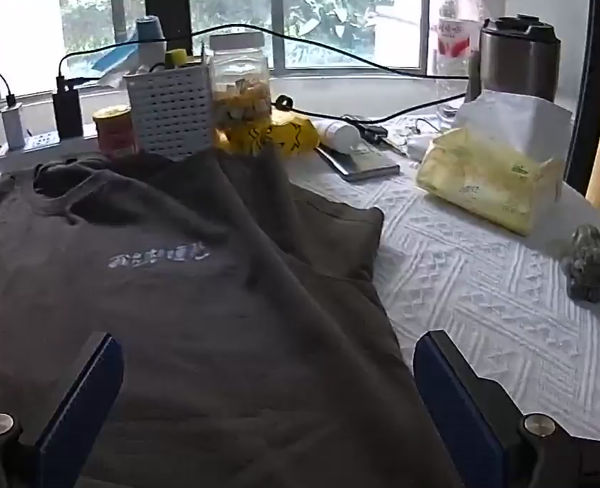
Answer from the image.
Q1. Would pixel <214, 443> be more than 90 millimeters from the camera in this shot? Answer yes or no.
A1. yes

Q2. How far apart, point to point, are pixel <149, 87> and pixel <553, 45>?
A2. about 432 millimeters

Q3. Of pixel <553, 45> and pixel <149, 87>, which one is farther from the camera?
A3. pixel <149, 87>

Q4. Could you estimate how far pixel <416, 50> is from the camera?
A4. about 2096 millimeters

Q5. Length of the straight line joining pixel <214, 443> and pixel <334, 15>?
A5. about 2123 millimeters

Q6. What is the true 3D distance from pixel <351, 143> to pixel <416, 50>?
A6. about 1963 millimeters

